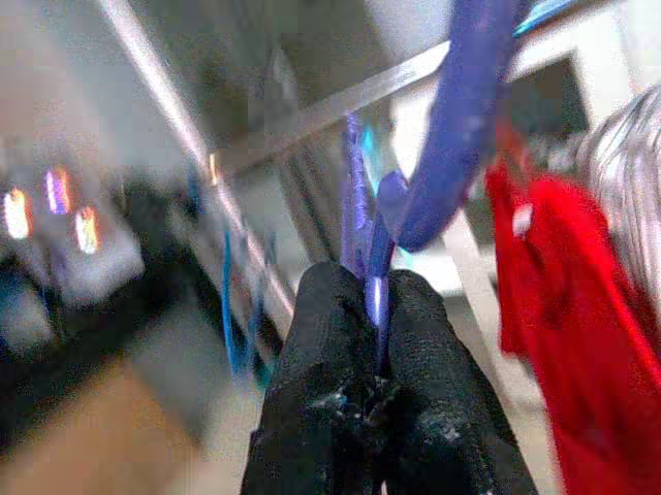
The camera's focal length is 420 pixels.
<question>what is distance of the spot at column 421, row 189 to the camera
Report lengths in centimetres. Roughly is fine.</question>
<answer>Its depth is about 6 centimetres.</answer>
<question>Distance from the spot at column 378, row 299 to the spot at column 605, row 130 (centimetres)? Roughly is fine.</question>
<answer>Estimated: 27 centimetres.</answer>
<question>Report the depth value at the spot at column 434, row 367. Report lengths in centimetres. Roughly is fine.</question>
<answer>Approximately 6 centimetres.</answer>
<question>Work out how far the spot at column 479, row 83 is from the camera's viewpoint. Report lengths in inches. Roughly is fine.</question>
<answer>The camera is 2 inches from the spot at column 479, row 83.</answer>
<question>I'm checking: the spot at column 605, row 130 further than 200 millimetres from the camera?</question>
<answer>Yes.</answer>
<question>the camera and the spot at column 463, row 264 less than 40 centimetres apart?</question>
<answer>No.</answer>
